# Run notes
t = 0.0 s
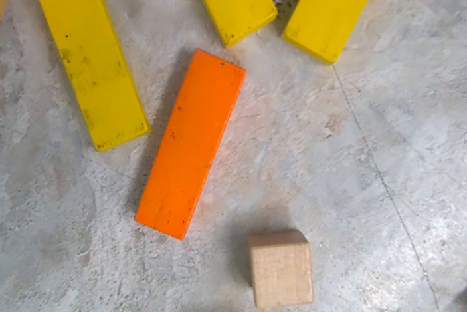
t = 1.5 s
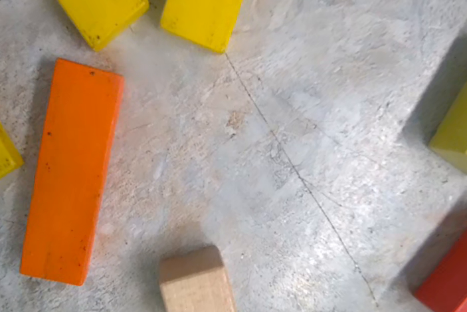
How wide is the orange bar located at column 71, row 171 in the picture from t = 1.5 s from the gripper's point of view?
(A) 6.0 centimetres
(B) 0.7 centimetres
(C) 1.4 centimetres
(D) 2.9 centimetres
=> (D) 2.9 centimetres
